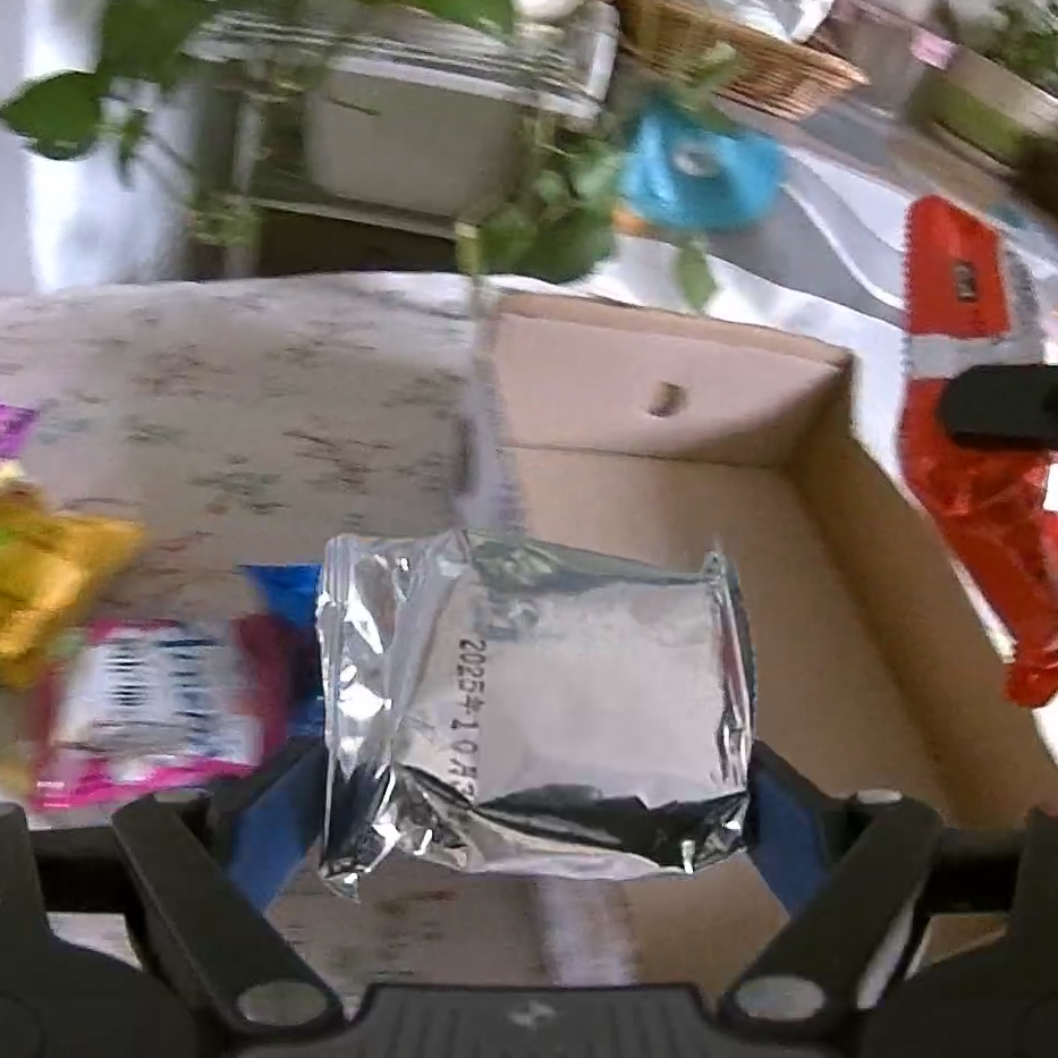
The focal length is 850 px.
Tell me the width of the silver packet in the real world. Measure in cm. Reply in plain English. The silver packet measures 6.6 cm across.
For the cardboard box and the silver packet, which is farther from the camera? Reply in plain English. Of the pair the cardboard box and the silver packet, the one farther out is the cardboard box.
